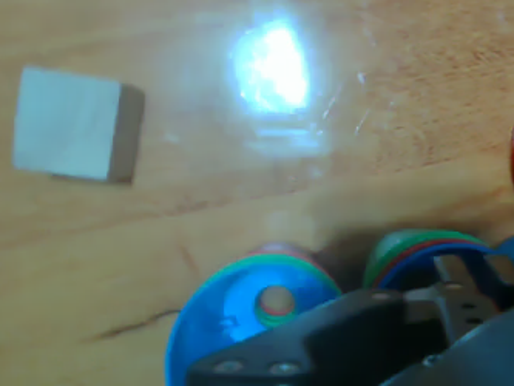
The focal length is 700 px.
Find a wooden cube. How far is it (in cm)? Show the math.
Position in the image: (77, 118)
Endpoints: (15, 116), (137, 135)
Size in the image = √((137 − 15)² + (135 − 116)²) = 123 px
Physical size ≈ 6.1 cm
Depth = focal length × physical size ÷ size in the image = 700 × 6.1 ÷ 123 = 34.7 cm
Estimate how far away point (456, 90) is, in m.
0.411
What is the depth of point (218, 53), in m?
0.400
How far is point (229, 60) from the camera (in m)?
0.400
